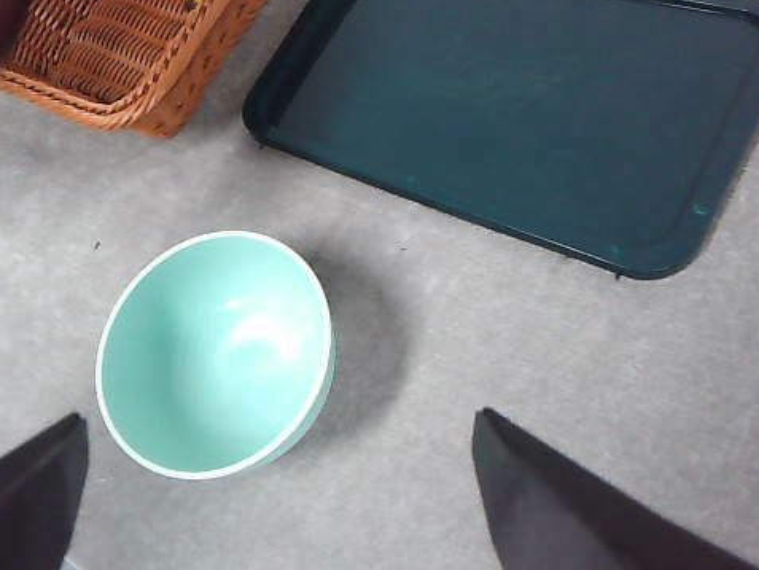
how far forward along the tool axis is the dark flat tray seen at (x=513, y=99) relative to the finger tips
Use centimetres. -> ~29.2 centimetres
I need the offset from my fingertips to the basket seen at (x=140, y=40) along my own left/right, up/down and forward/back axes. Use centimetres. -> Left 10.0 centimetres; up 3.4 centimetres; forward 43.3 centimetres
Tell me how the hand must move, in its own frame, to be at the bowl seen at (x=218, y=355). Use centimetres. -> Left 3.3 centimetres; down 11.5 centimetres; forward 23.8 centimetres
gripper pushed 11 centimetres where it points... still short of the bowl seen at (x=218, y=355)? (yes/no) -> Yes
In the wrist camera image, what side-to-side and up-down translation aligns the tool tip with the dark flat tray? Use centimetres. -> Right 12.6 centimetres; up 1.3 centimetres
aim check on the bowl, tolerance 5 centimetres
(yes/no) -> No
